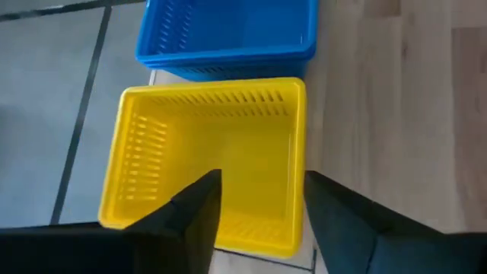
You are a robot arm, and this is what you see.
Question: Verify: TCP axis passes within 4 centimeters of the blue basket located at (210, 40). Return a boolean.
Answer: false

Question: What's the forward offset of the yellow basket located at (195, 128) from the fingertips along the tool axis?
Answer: The axial distance from the jaws to the yellow basket located at (195, 128) is 16.0 centimeters.

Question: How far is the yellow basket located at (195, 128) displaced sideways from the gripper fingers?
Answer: The off-center distance of the yellow basket located at (195, 128) from the gripper centerline is 6.5 centimeters left.

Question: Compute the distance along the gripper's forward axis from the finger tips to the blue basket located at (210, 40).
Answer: In the gripper's forward direction, the gap from the tips to the blue basket located at (210, 40) measures 21.1 centimeters.

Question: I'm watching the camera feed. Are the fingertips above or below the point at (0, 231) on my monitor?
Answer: The fingertips appear above the point at (0, 231) in the photo.

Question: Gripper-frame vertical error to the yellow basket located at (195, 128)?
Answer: The up/down offset of the yellow basket located at (195, 128) from the tool axis, in the gripper frame, is 2.5 centimeters down.

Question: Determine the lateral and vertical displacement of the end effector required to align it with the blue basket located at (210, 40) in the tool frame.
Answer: The in-plane displacement from the gripper axis to the blue basket located at (210, 40) amounts to 5.1 centimeters left and 6.6 centimeters up.

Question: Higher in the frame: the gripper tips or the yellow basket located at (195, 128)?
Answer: In the frame, the yellow basket located at (195, 128) appears higher than the gripper tips.

